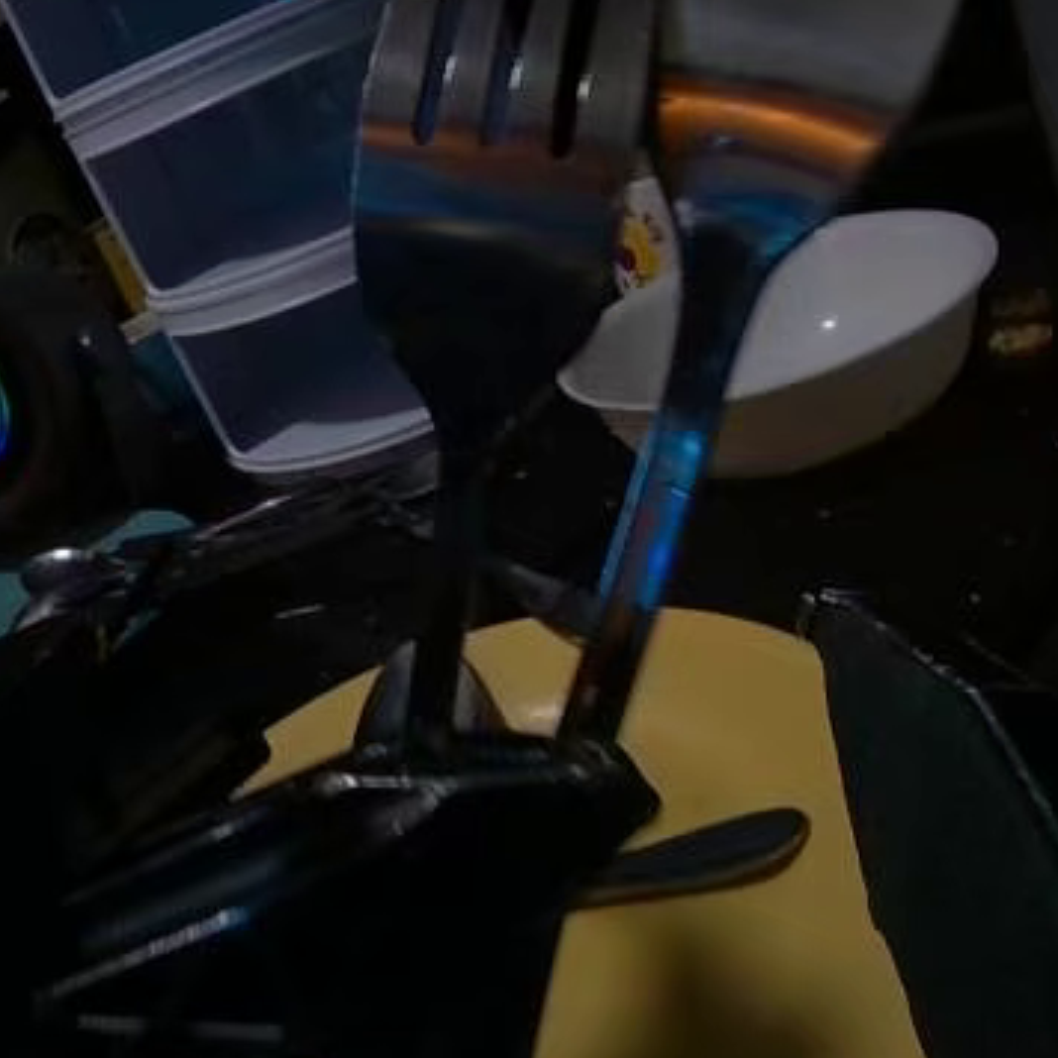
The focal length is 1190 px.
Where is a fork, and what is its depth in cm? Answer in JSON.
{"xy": [512, 75], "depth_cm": 11.4}
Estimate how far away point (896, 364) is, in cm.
36.9
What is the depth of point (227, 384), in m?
0.63
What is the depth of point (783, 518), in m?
0.38
